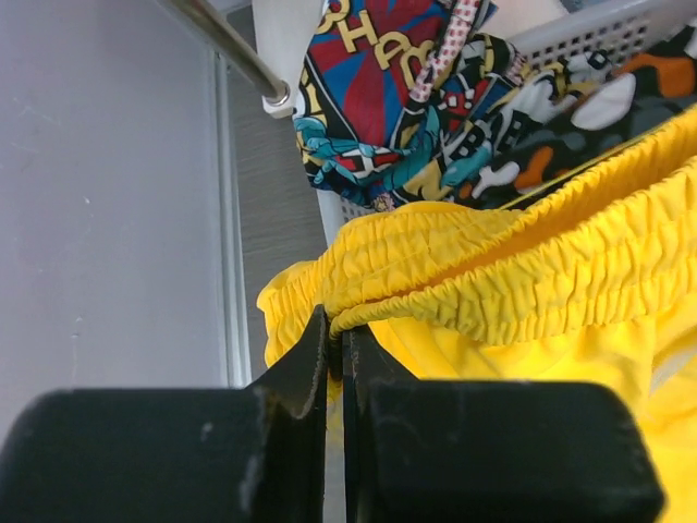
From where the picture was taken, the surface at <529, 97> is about 35 cm away.
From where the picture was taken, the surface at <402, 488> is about 3 cm away.
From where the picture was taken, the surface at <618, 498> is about 3 cm away.
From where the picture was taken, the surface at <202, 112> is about 60 cm away.
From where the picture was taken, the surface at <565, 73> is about 37 cm away.
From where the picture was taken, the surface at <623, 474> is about 3 cm away.
